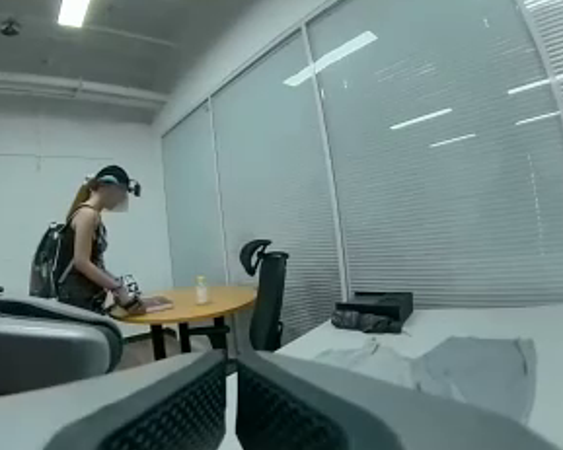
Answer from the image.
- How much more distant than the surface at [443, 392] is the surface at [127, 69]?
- About 2.16 metres further away.
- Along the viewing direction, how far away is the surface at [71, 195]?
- Somewhere near 2.37 metres.
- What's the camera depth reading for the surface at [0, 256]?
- Roughly 1.90 metres from the viewpoint.
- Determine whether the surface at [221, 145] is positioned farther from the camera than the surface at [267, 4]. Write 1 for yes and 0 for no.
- 1
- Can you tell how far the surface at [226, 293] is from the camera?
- Close to 1.91 metres.
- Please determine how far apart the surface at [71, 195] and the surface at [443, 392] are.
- The distance is about 3.03 metres.
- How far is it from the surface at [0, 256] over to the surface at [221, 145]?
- Around 2.20 metres.
